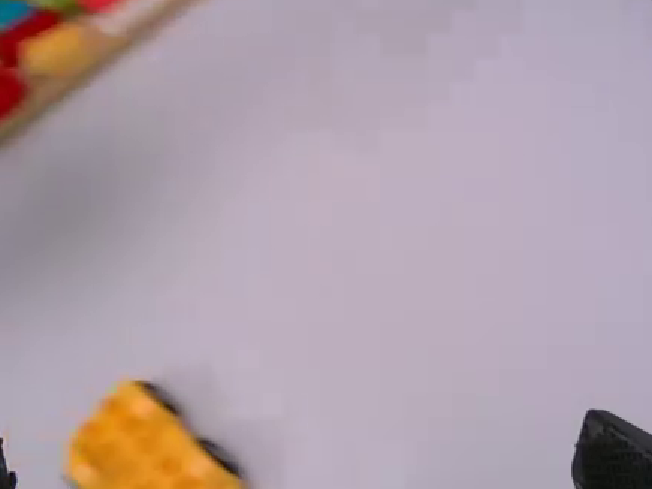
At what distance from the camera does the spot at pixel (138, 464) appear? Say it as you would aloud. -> Two hundred ninety-one millimetres.
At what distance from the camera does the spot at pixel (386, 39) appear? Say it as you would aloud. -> Four hundred twenty-six millimetres.
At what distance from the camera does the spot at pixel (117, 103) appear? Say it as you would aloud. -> Four hundred sixty millimetres.
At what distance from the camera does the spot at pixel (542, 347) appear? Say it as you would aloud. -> Two hundred ninety-nine millimetres.
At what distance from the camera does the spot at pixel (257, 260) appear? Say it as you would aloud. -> Three hundred sixty millimetres.
